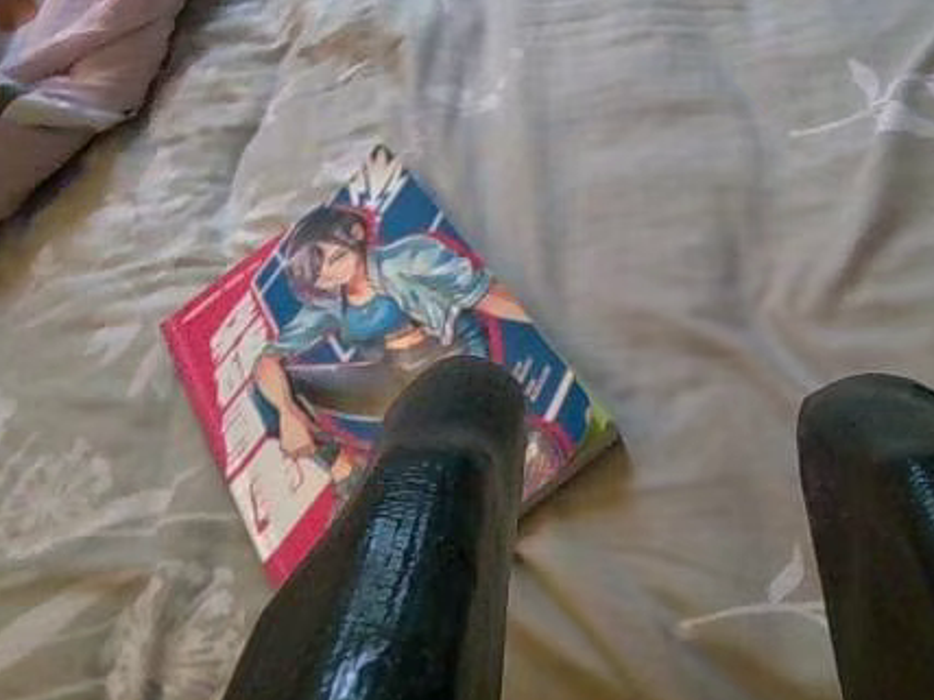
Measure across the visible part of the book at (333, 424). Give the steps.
Real span ≈ 14.4 cm
Endpoints: (237, 502), (502, 288)
Span in the image = √((502 − 237)² + (502 − 288)²) = 341 px
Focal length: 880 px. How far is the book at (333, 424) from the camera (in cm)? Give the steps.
Distance = focal length × real span ÷ span in the image = 880 × 14.4 ÷ 341 = 37.2 cm
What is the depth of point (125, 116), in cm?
52.8
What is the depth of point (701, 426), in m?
0.328
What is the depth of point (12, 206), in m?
0.518
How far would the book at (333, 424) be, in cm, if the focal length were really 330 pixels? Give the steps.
Distance = focal length × real span ÷ span in the image = 330 × 14.4 ÷ 341 = 13.9 cm
